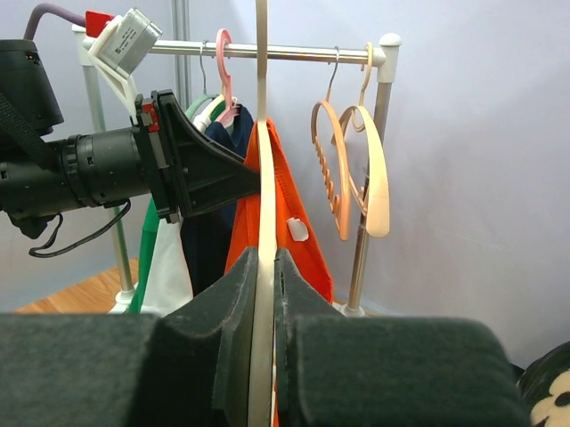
| spatial distance the surface at [62, 309] to the surface at [513, 90] | 967mm |
| shallower of the surface at [469, 261] and the surface at [307, 287] | The surface at [307, 287] |
| the surface at [175, 239] distance from viewpoint | 405mm |
| the surface at [62, 309] observed depth | 748mm |
